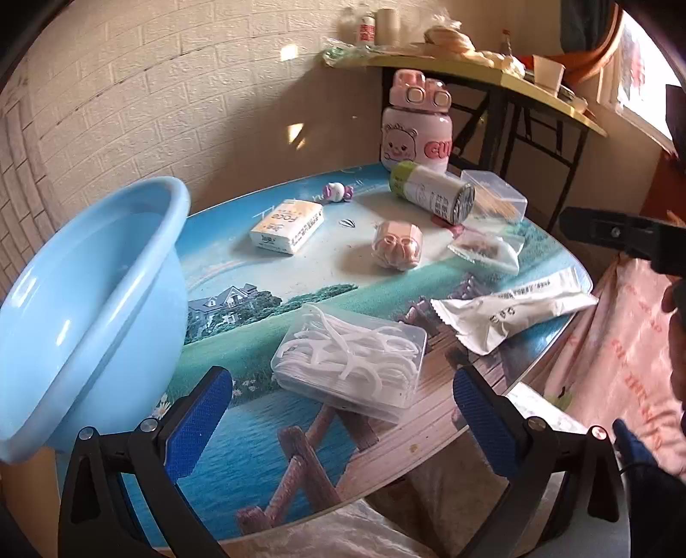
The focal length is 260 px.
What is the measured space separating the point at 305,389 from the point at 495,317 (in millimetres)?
125

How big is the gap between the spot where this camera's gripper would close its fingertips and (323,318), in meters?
0.032

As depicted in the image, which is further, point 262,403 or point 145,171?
point 145,171

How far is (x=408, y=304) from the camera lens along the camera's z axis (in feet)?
0.623

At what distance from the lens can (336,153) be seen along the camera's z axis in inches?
31.77

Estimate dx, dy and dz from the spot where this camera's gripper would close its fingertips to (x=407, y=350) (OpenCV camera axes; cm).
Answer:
(3.5, -0.3, 0.4)

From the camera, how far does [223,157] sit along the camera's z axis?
0.636 meters

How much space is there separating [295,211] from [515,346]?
0.224m

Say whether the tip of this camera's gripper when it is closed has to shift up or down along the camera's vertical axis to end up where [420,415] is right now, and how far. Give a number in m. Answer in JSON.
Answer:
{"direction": "down", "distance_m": 0.035}

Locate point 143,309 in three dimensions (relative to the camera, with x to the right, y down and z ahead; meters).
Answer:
(-0.091, 0.008, 0.096)

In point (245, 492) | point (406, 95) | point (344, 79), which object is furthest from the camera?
point (344, 79)

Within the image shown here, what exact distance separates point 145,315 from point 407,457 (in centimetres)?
14.9

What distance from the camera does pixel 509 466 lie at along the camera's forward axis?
53mm

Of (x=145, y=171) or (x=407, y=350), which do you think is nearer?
(x=407, y=350)

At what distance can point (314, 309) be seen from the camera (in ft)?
0.520

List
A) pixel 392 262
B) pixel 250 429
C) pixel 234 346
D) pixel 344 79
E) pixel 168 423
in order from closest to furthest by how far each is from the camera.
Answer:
pixel 168 423, pixel 250 429, pixel 234 346, pixel 392 262, pixel 344 79

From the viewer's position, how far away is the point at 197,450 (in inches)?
2.74

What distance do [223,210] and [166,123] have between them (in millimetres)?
490

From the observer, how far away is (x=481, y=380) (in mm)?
89

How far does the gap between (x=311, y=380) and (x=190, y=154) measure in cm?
74.2

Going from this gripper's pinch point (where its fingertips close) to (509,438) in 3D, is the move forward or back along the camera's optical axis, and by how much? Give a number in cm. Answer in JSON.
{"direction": "back", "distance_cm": 7.3}

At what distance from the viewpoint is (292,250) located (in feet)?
0.744

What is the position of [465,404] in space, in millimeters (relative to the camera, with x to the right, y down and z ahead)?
(50, 46, 92)

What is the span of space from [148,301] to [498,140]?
0.617 metres

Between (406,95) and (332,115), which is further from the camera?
(332,115)

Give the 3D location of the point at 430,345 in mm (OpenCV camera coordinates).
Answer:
(58, 36, 164)

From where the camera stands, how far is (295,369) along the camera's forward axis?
0.133 metres
